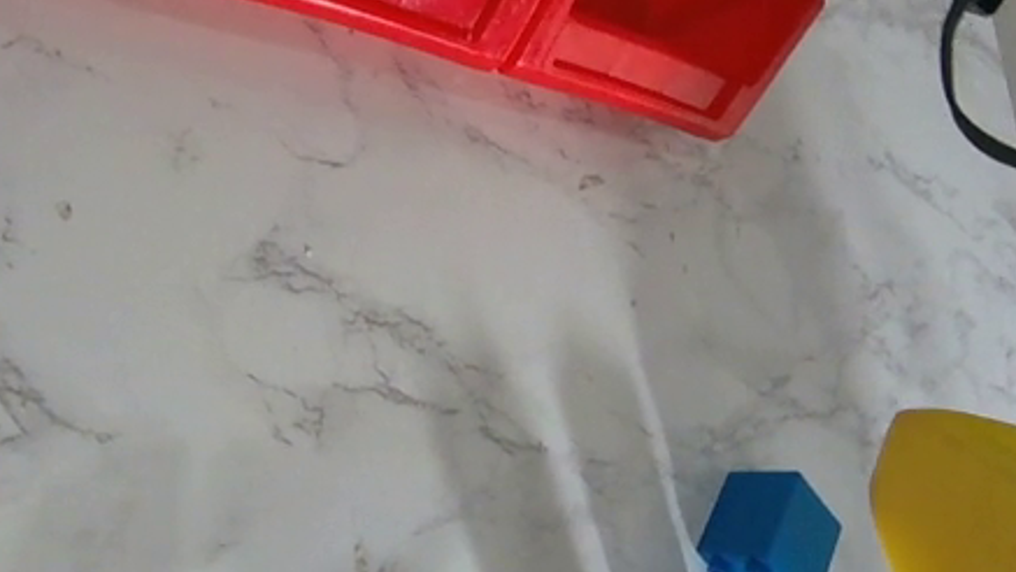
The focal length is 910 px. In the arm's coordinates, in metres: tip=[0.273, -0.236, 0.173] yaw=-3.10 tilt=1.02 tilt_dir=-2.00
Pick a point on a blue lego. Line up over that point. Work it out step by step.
Blue lego: pixel (770, 538)
Spot straight below the gripper: (22, 471)
Offset right in the image: about 0.248 m
Offset up in the image: about -0.017 m
Image right, in the arm's axes = (cos(yaw), sin(yaw)) = (cos(-3.10), sin(-3.10)) = (-0.999, -0.042)
Image up, in the arm's axes = (-sin(yaw), cos(yaw)) = (0.042, -0.999)
Move = offset right * image right + offset up * image up = 0.248 * (-0.999, -0.042) + (-0.017) * (0.042, -0.999) = (-0.248, 0.007) m
New position = tip + move = (0.273, -0.236) + (-0.248, 0.007) = (0.025, -0.229) m
Distance to move = sqrt((-0.248)^2 + 0.007^2) = 0.248 m
Already lined up (within 0.02 m)? 0.248 >= 0.02, so no
